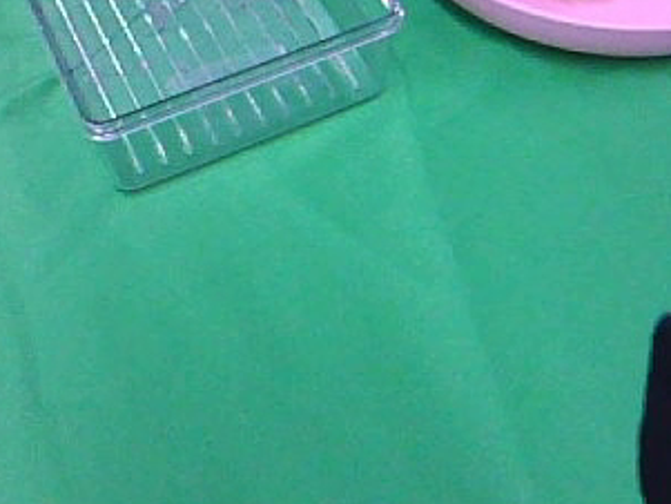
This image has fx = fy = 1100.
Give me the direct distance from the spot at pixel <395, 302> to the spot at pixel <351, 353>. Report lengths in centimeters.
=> It's about 2.6 centimeters.
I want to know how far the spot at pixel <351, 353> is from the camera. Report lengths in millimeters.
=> 402 millimeters from the camera.
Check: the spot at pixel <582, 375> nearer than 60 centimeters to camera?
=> yep
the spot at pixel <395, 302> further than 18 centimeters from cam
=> yep
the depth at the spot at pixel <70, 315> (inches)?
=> The depth is 16.2 inches.
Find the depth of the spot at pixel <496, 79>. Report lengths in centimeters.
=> Estimated at 47.0 centimeters.
